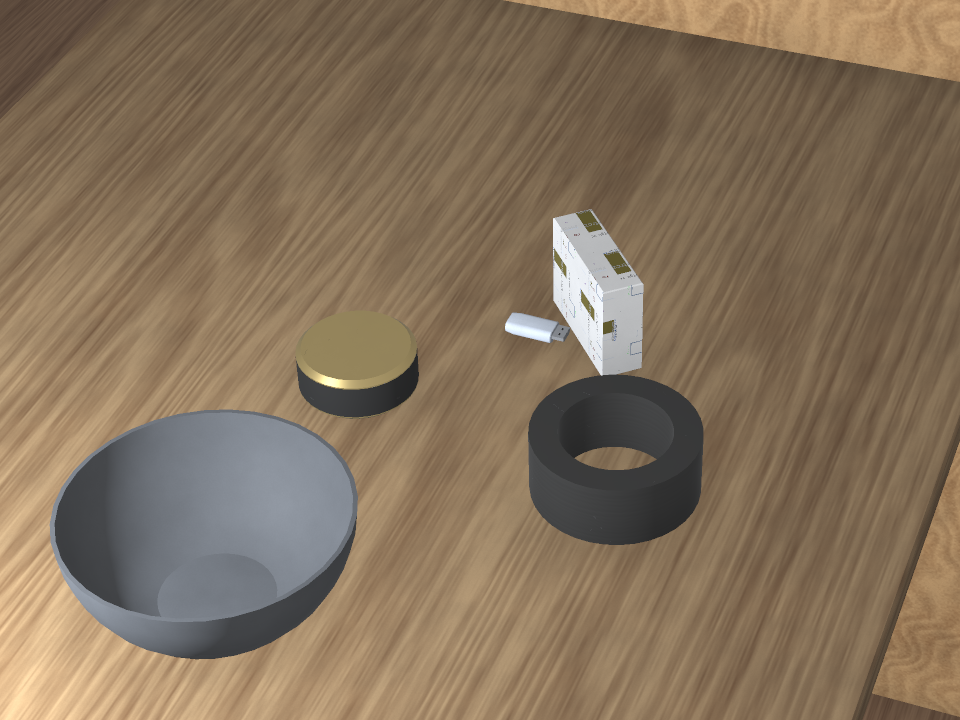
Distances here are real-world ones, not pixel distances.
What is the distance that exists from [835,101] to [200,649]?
31.16 inches

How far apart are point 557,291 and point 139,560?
0.382 m

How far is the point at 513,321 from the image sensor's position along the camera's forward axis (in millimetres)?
1580

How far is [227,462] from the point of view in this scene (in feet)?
4.664

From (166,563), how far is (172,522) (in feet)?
0.093

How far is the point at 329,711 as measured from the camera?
131.2cm

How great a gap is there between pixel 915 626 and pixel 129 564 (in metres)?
1.078

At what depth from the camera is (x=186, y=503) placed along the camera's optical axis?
1.421 metres

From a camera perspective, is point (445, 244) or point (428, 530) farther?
point (445, 244)

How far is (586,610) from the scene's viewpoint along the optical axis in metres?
1.370

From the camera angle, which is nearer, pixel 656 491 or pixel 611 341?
pixel 656 491

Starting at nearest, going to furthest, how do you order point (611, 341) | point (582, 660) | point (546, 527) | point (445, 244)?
point (582, 660) → point (546, 527) → point (611, 341) → point (445, 244)

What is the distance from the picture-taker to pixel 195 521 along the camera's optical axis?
1421mm

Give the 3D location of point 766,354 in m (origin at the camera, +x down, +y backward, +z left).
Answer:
(-0.004, -1.558, -0.204)

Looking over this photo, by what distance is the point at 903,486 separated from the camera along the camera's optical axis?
1.448 m

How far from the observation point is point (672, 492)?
1.400 m

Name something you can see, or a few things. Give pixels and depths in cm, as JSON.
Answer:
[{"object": "can", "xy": [357, 364], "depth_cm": 150.8}]

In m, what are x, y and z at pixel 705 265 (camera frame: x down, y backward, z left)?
(-0.071, -1.640, -0.169)
